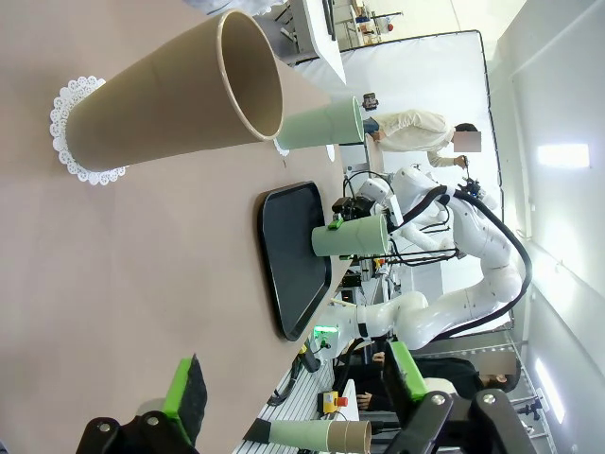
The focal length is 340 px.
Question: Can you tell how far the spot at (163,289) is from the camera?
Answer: 0.32 metres.

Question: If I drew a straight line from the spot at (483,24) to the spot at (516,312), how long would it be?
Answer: 3.80 metres.

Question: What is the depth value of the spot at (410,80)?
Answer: 3.23 metres.

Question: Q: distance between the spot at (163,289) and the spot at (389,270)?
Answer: 2.73 metres.

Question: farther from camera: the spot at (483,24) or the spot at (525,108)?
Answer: The spot at (483,24).

